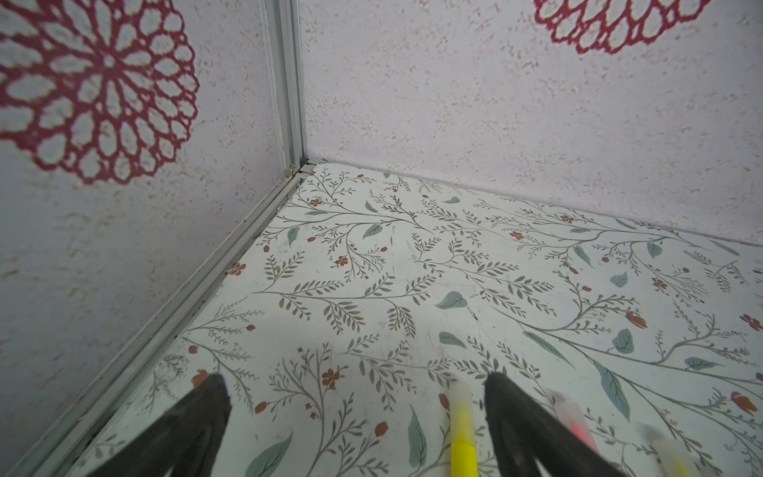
(1) Determine the lateral and vertical displacement of the end effector required to align it with the yellow pen at x=462, y=421 in the end effector's frame. Report lengths in centimeters.
Solution: Relative to where the gripper currently aims, the yellow pen at x=462, y=421 lies 7.2 cm to the right and 10.0 cm down.
(2) Moving forward 10 cm along where it's aimed, does the hand stay short of the yellow pen at x=462, y=421? Write 1 for yes and 0 for no.
Solution: 0
(3) if the hand moves 6.6 cm straight ahead, does it still fall short of the floral-patterned table sheet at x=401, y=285
Write 1 for yes and 0 for no.
Solution: 1
(4) The floral-patterned table sheet, relative to the gripper: left side or right side?
Solution: Aligning the TCP with the floral-patterned table sheet requires a shift to the right.
